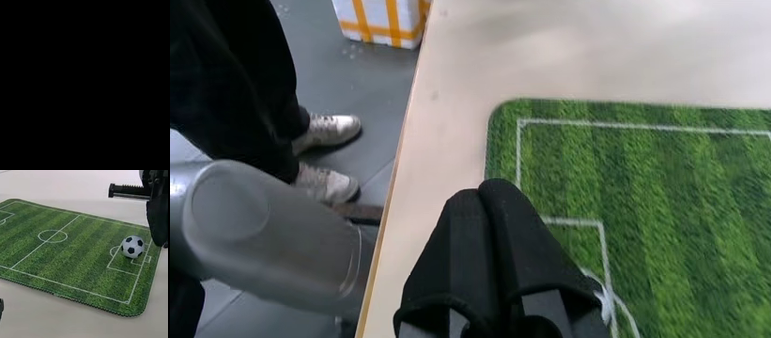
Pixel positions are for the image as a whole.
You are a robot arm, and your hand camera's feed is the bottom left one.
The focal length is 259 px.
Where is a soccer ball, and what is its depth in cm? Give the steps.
Position in the image: (132, 247)
Opposite edges: (132, 235), (132, 258)
Size in pixels = 258 − 235 = 23 px
Real size ≈ 2.2 cm
Depth = focal length × real size ÷ size in pixels = 259 × 2.2 ÷ 23 = 24.8 cm
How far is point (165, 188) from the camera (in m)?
0.233
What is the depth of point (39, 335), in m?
0.162
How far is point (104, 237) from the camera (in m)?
0.295
